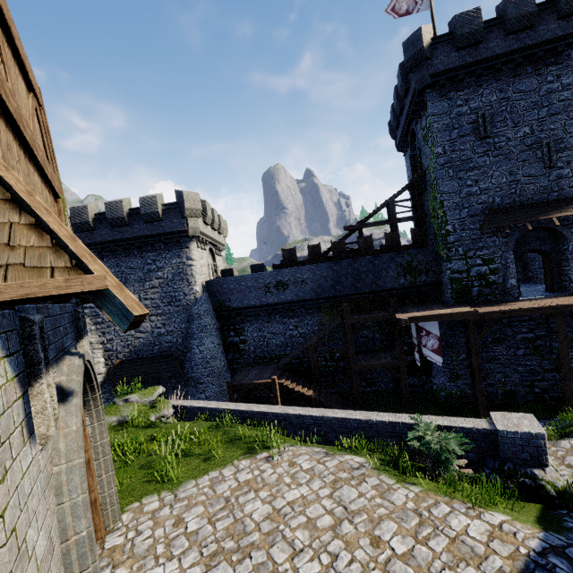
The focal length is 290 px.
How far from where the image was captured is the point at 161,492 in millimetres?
6867

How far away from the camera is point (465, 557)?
4445 mm

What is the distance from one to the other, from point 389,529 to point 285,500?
6.99 feet

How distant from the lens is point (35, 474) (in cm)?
245

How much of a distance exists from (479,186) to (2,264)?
2180 centimetres

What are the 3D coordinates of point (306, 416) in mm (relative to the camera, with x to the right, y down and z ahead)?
(699, 4518, 9938)

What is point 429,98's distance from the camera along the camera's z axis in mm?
18188

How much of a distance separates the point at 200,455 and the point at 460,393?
622 inches

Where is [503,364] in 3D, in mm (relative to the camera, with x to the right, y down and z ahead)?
(12978, 4683, 17125)

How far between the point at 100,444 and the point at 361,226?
20601mm

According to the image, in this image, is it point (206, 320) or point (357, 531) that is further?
point (206, 320)

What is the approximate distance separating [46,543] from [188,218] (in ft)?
68.0

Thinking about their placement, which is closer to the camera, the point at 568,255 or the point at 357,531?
the point at 357,531

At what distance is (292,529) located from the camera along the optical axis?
211 inches

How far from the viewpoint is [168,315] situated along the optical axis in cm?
2197

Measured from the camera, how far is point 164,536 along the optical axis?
5609mm

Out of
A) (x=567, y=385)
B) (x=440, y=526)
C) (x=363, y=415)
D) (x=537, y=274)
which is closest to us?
(x=440, y=526)

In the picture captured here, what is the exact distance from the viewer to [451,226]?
717 inches

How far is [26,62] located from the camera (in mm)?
4816

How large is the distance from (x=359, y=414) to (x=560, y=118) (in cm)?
2050

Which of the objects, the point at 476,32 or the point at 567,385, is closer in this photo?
the point at 567,385

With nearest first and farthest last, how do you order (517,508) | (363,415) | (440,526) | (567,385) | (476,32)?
(440,526) < (517,508) < (363,415) < (567,385) < (476,32)

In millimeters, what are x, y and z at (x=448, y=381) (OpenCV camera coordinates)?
(9944, 5835, 17531)
